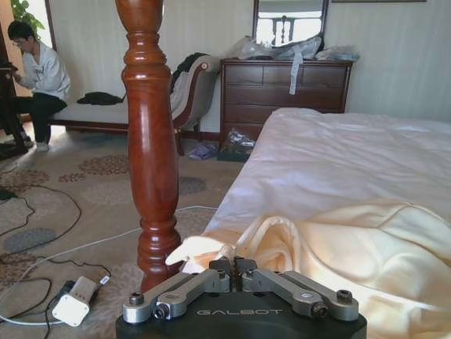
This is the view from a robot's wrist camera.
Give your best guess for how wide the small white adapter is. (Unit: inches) Best guess: 3.7 inches.
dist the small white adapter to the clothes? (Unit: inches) Best guess: 39.8 inches.
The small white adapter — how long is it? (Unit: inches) Roughly 6.9 inches at its longest.
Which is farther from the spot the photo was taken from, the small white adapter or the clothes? It's the small white adapter.
